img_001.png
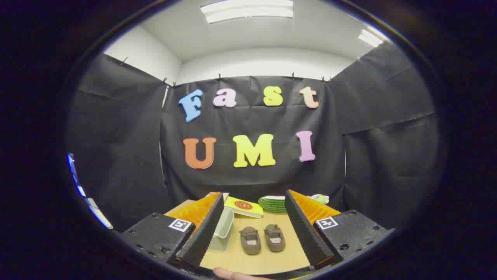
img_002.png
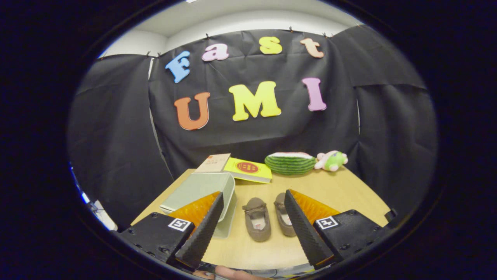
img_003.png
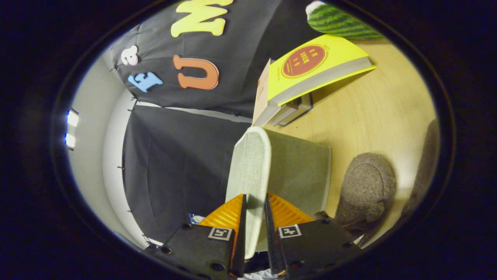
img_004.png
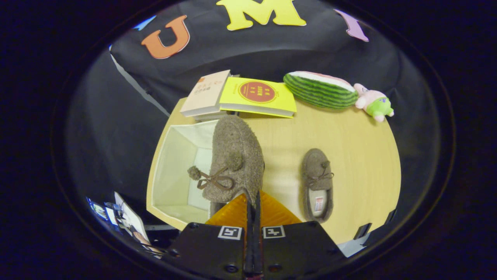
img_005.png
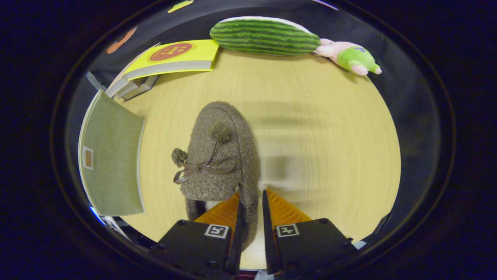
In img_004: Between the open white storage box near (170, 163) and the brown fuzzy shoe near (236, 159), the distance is 0.283 meters.
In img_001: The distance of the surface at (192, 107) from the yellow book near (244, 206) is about 1.130 meters.
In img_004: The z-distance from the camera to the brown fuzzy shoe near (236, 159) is 0.140 meters.
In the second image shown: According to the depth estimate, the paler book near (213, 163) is 0.752 meters from the camera.
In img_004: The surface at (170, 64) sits 0.448 meters from the camera.
